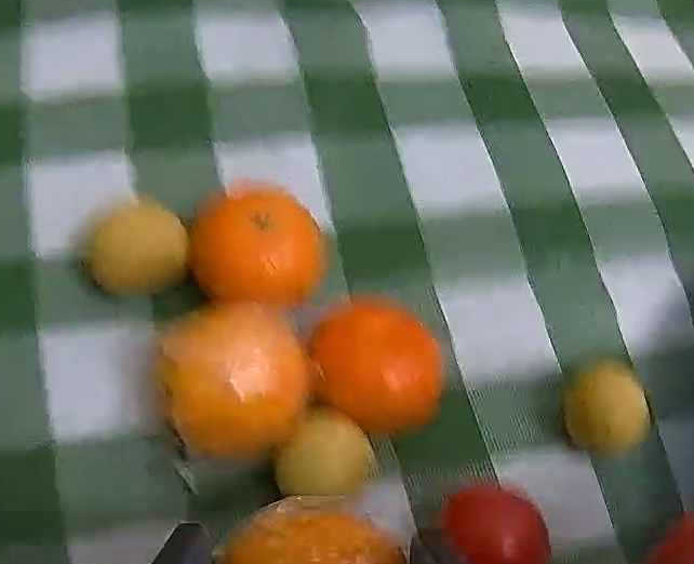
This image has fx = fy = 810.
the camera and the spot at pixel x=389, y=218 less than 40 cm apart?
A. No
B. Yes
B
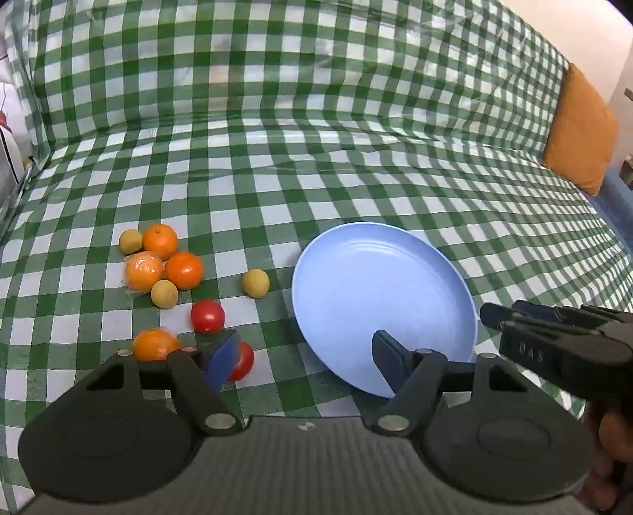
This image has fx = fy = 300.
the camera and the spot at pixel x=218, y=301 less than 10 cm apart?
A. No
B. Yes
A
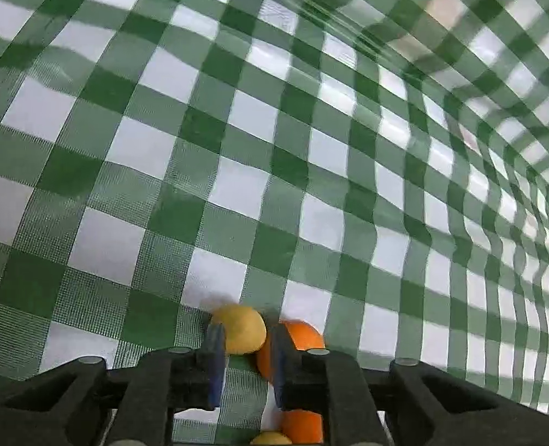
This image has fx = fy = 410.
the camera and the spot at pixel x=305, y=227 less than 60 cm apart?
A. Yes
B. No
A
